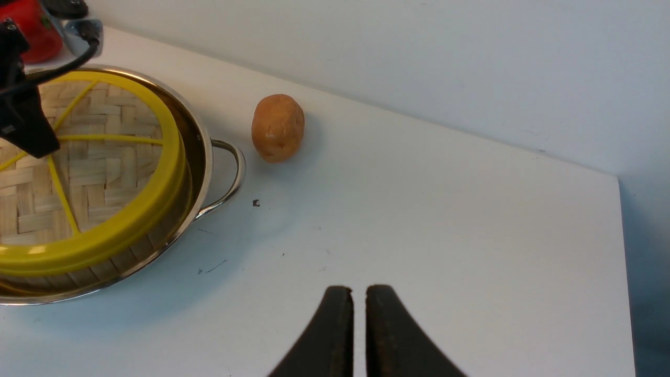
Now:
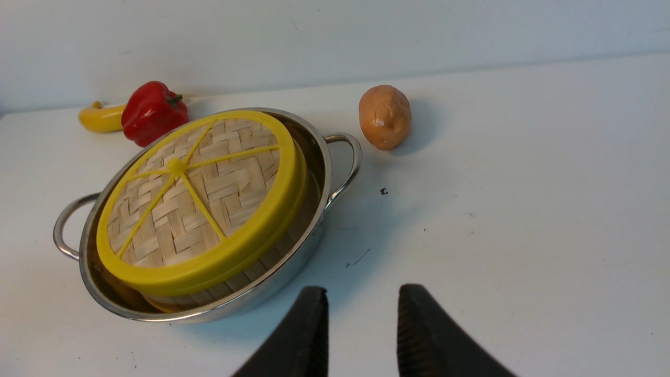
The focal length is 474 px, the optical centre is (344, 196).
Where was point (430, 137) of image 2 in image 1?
[313, 160]
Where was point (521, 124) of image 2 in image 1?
[393, 176]
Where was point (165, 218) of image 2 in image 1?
[13, 188]
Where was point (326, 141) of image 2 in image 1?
[212, 143]
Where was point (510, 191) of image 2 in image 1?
[365, 239]
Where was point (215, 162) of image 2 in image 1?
[87, 141]
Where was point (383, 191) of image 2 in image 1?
[255, 203]
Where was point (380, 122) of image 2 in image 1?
[272, 136]
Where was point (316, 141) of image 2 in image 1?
[203, 142]
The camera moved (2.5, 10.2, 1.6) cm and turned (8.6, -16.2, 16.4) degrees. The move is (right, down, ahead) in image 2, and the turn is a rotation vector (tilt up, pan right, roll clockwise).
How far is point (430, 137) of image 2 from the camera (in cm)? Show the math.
Same point in image 1: (313, 160)
Lens distortion: small
With the camera's turn undone = (313, 160) rotated by (-8.6, 16.2, -16.4) degrees = (448, 222)
Disparity in y = 222 - 137 = 85 px
Pixels from centre = 222 - 196 = 26 px
Depth = (focal length × move down - pixels from centre × move ahead) / disparity = (474 × 10.2 - 26 × 1.6) / 85 = (4834.8 - 41.6) / 85 = 4793.2 / 85 = 56.4 cm
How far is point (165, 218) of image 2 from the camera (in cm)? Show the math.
Same point in image 1: (13, 188)
Lens distortion: small
With the camera's turn undone = (13, 188) rotated by (-8.6, 16.2, -16.4) degrees = (196, 321)
Disparity in y = 321 - 218 = 103 px
Pixels from centre = 321 - 196 = 125 px
Depth = (focal length × move down - pixels from centre × move ahead) / disparity = (474 × 10.2 - 125 × 1.6) / 103 = (4834.8 - 200) / 103 = 4634.8 / 103 = 45.0 cm
